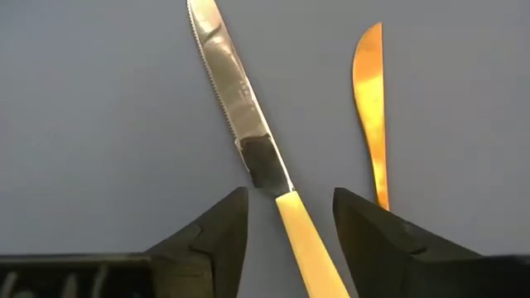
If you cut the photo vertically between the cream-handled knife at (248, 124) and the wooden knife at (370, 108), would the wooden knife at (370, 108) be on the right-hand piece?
yes

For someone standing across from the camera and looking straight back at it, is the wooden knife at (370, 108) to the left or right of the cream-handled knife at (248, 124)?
left

